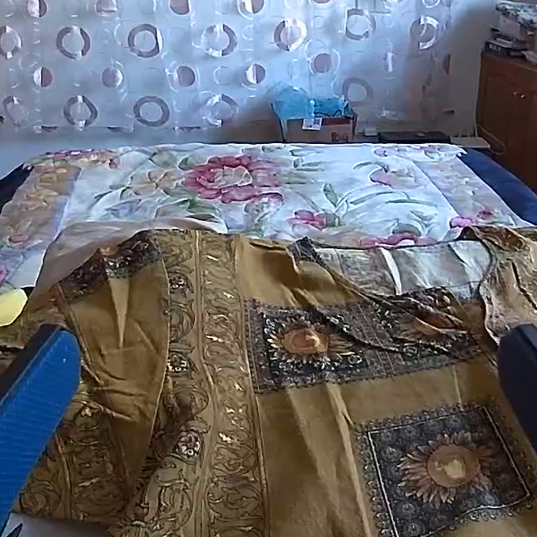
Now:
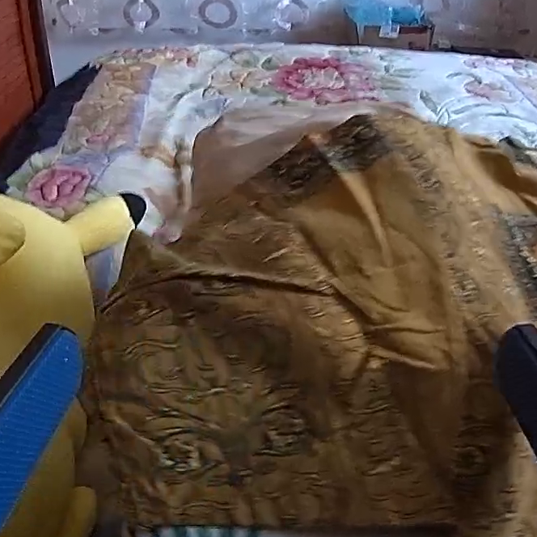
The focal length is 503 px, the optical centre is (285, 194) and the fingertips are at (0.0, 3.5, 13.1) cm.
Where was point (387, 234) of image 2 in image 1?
[127, 325]
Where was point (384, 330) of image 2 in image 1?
[102, 391]
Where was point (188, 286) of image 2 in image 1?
out of view
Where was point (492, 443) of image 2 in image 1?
[150, 475]
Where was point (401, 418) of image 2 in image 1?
[107, 452]
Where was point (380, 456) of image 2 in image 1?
[87, 476]
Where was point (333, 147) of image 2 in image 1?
[116, 258]
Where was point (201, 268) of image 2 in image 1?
out of view
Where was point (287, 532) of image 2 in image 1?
[25, 516]
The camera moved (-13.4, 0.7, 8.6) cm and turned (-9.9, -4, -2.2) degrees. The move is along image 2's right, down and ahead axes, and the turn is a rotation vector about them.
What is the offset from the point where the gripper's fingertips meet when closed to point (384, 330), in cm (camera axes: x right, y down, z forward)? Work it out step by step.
In image 1: (102, 391)
Lens distortion: too large to triangulate
Depth by eye ~ 20.3 cm
Right of the camera ~ 4.2 cm
Down from the camera ~ 5.7 cm
Offset = (right, down, depth) - fingertips = (4.2, 5.7, 20.3) - (0.0, 3.5, 13.1) = (4.2, 2.2, 7.2) cm
Between the fingers? no
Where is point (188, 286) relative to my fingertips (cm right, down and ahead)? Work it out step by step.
In image 1: out of view, so can't triangulate
Depth by eye ~ 20.9 cm
Right of the camera ~ -4.2 cm
Down from the camera ~ 3.9 cm
Offset = (right, down, depth) - fingertips = (-4.2, 3.9, 20.9) - (0.0, 3.5, 13.1) = (-4.2, 0.4, 7.8) cm
Between the fingers? no
